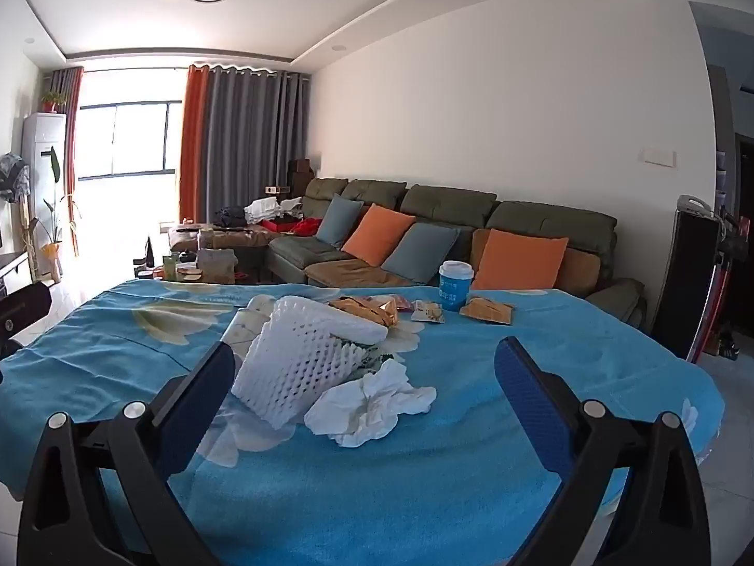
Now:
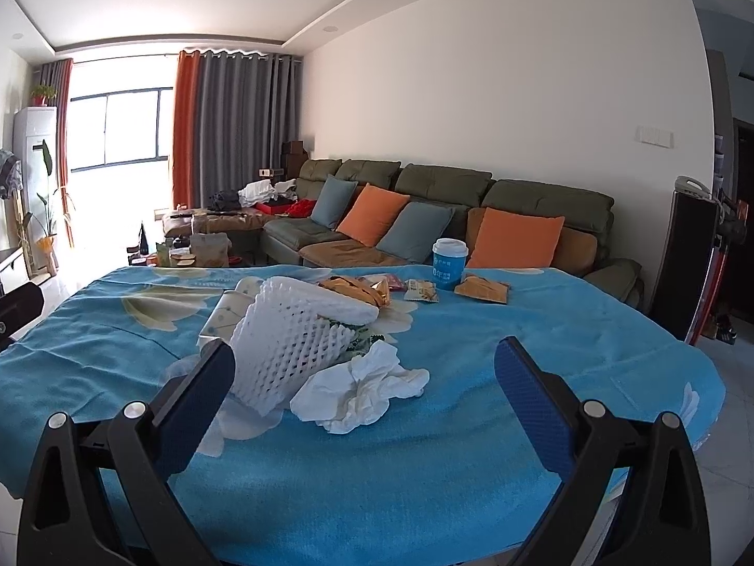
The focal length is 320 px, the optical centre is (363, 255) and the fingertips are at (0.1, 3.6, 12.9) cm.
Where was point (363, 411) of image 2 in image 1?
[373, 425]
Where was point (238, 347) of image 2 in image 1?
[254, 362]
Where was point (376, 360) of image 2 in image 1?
[386, 378]
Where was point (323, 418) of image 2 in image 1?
[335, 431]
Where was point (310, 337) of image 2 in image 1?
[323, 355]
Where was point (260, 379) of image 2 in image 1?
[275, 394]
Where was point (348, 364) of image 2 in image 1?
[359, 381]
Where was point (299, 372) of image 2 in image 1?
[312, 388]
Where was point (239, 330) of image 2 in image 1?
[255, 346]
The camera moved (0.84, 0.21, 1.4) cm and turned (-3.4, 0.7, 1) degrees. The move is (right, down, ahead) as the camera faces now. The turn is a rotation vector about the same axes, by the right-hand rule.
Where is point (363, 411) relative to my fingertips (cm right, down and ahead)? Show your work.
In image 1: (373, 425)
Lens distortion: too large to triangulate
Depth: about 23.3 cm
Right of the camera: about 0.0 cm
Down from the camera: about 12.4 cm
From the fingertips = (right, down, depth) - fingertips = (0.0, 12.4, 23.3) - (0.1, 3.6, 12.9) = (-0.1, 8.8, 10.4) cm
Between the fingers? no
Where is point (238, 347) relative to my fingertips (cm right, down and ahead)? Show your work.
In image 1: (254, 362)
Lens distortion: too large to triangulate
Depth: about 25.4 cm
Right of the camera: about -10.8 cm
Down from the camera: about 8.0 cm
From the fingertips = (right, down, depth) - fingertips = (-10.8, 8.0, 25.4) - (0.1, 3.6, 12.9) = (-10.9, 4.4, 12.5) cm
Between the fingers? no
